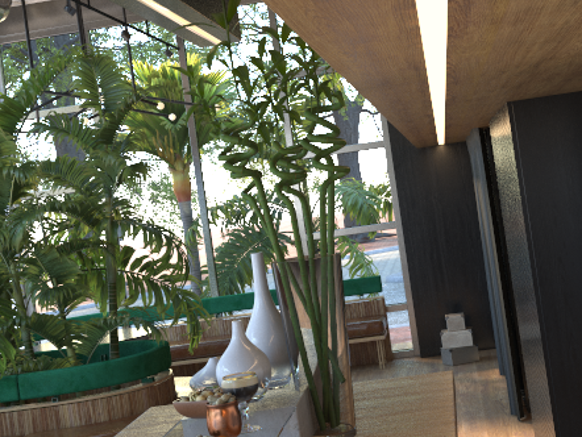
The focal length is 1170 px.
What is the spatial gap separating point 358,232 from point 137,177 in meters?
4.24

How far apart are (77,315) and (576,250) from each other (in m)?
7.76

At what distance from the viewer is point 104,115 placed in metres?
8.29

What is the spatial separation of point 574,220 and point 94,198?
4090 millimetres

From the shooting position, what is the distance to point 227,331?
11.7 metres

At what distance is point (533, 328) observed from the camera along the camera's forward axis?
5657 millimetres

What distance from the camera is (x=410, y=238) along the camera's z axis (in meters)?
11.4

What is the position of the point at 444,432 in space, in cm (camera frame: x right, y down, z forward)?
(42, 58, 322)

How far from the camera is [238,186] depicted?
1182 centimetres

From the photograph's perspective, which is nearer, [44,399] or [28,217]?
[28,217]

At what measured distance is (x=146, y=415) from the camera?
418 centimetres

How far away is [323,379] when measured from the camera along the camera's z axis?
327 centimetres

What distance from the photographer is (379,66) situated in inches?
110

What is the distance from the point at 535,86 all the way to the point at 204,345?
7.28 metres

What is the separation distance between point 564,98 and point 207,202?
7.01m

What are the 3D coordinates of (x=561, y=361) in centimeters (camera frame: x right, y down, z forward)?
(120, 63, 522)

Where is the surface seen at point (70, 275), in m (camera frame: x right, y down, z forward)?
(-1.54, 0.40, 8.21)

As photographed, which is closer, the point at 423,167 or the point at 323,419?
the point at 323,419

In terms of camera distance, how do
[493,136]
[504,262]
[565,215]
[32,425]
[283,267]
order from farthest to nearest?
[504,262] > [32,425] > [493,136] > [565,215] > [283,267]

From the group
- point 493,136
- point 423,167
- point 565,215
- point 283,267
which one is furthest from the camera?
point 423,167

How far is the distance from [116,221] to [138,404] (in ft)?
4.46

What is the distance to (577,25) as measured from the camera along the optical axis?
8.23 ft

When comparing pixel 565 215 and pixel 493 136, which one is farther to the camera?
pixel 493 136
